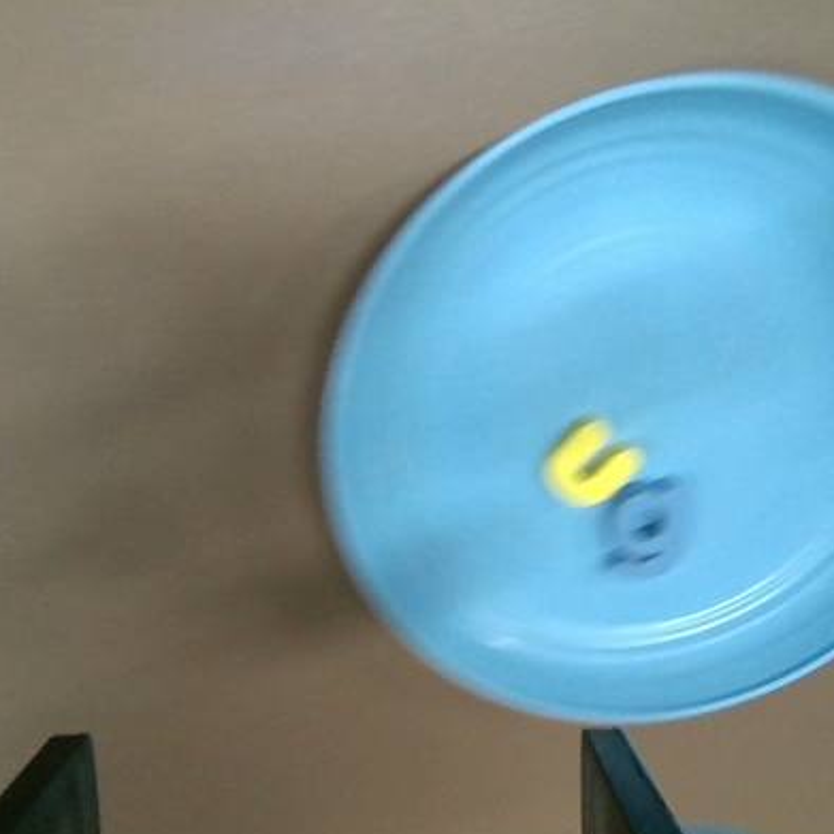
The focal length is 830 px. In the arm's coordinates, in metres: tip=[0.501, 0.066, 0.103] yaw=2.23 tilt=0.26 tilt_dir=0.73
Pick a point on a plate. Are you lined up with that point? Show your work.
Plate: pixel (672, 385)
Where the gripper would land: (349, 534)
Offset right in the image ≈ 0.098 m
Offset up in the image ≈ 0.039 m
Image right, in the arm's axes = (cos(yaw), sin(yaw)) = (cos(2.23), sin(2.23)) = (-0.612, 0.790)
Image up, in the arm's axes = (-sin(yaw), cos(yaw)) = (-0.790, -0.612)
Move = offset right * image right + offset up * image up = 0.098 * (-0.612, 0.790) + 0.039 * (-0.790, -0.612) = (-0.091, 0.054) m
Target = tip + move = (0.501, 0.066) + (-0.091, 0.054) = (0.410, 0.120) m
Distance to move = sqrt((-0.091)^2 + 0.054^2) = 0.106 m
Lined up (within 0.02 m)? 0.106 >= 0.02, so no
